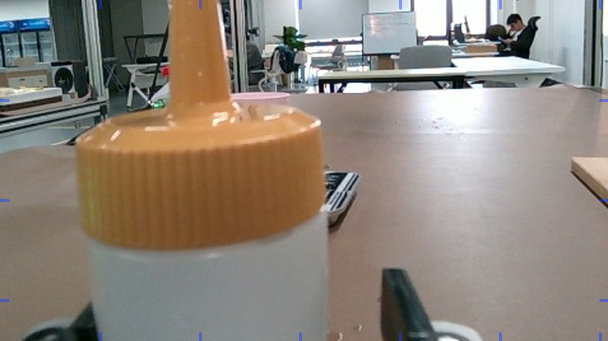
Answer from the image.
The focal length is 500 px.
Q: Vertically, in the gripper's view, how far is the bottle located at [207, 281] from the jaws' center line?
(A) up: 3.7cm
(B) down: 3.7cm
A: A
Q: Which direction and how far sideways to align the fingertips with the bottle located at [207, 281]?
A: left: 0.6cm
